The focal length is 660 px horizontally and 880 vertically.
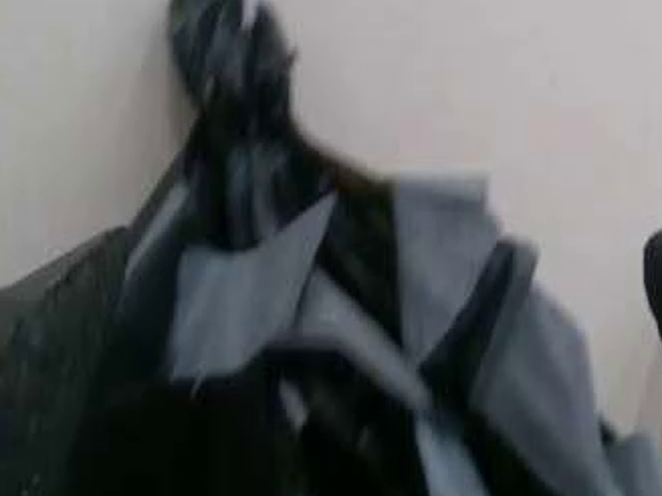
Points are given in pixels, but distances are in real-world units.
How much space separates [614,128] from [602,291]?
0.13 m

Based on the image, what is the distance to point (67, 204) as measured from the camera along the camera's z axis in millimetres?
397

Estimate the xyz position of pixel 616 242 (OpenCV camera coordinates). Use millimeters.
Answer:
(303, -4, 694)

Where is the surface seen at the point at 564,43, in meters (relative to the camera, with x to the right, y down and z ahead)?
(0.217, -0.142, 0.608)

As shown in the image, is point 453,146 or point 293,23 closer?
point 293,23

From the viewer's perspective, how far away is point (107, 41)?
0.40 metres

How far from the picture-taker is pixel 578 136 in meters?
0.64

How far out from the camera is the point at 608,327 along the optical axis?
0.71 m

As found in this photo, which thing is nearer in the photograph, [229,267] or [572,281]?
[229,267]

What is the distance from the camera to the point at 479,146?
0.57 m

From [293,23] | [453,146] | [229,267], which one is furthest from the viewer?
[453,146]

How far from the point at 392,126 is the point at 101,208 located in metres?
0.23

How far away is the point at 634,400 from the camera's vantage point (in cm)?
75.7

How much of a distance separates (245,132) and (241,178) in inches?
0.88

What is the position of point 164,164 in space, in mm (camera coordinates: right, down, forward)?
(-107, -41, 425)

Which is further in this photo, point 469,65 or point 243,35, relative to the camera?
point 469,65

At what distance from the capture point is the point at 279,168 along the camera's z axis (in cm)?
39.9

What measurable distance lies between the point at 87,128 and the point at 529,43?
1.257ft

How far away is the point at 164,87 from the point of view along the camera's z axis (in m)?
0.42

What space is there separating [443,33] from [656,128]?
31.3cm

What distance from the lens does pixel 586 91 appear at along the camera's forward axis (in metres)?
0.63

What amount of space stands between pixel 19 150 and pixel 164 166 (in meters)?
0.09

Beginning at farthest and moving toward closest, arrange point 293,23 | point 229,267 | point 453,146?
point 453,146 → point 293,23 → point 229,267
